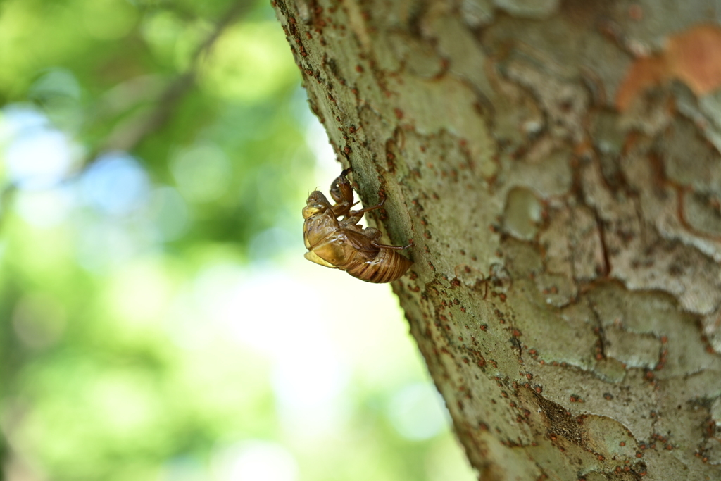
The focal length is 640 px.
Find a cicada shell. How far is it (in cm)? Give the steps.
Pixel: (349, 236)
Edges: (308, 199), (395, 279)
Size in the image = √((395 − 308)² + (279 − 199)²) = 118 px
True size ≈ 2.7 cm
Distance from the camera = focal length × true size / size in the image = 640 × 2.7 / 118 = 14.6 cm
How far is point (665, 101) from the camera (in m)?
0.084
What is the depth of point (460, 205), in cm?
9.8
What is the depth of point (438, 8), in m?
0.086
